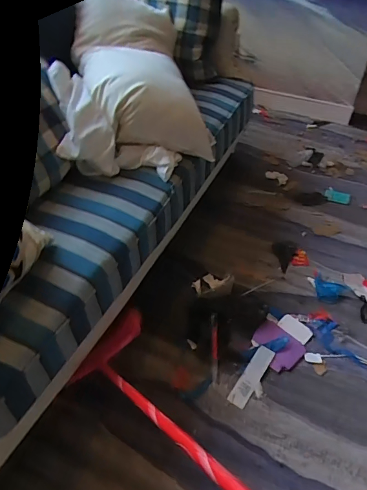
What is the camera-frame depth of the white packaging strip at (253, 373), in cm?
108.2
